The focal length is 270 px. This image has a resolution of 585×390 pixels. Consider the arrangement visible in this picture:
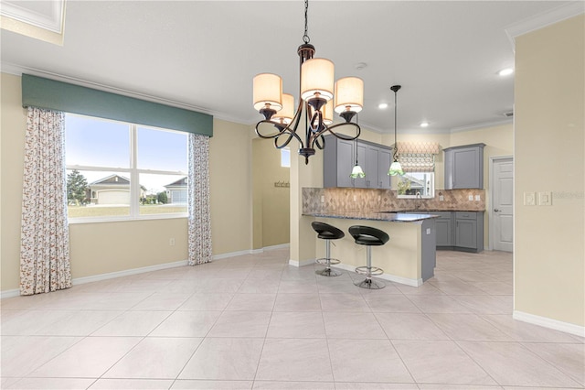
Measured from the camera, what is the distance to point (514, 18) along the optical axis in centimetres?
251

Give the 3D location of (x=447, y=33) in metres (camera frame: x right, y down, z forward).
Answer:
(1.56, -1.62, 2.73)

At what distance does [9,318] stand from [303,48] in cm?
388

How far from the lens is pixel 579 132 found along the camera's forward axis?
232 centimetres

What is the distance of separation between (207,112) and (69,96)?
2082 millimetres

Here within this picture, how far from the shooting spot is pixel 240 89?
414 cm

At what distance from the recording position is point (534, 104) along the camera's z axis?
2.55 meters

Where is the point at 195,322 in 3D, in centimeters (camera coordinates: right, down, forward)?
(-96, 125, 266)

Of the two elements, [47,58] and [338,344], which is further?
[47,58]

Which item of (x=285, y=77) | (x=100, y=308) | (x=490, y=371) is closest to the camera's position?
(x=490, y=371)

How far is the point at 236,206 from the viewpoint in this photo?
5.73 m

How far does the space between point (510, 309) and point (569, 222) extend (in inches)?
43.9

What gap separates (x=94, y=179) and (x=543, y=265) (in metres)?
5.66

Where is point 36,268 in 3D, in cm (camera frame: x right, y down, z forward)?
(-332, 95, 352)

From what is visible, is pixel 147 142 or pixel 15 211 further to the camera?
pixel 147 142

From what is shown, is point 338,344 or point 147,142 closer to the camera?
point 338,344

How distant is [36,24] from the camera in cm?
105

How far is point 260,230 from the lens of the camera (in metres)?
6.10

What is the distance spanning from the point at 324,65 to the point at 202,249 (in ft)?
13.9

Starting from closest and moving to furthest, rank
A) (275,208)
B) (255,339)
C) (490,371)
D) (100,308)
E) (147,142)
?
(490,371), (255,339), (100,308), (147,142), (275,208)

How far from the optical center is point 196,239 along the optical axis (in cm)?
497

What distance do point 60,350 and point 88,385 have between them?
2.25 ft

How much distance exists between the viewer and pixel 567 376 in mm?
1825
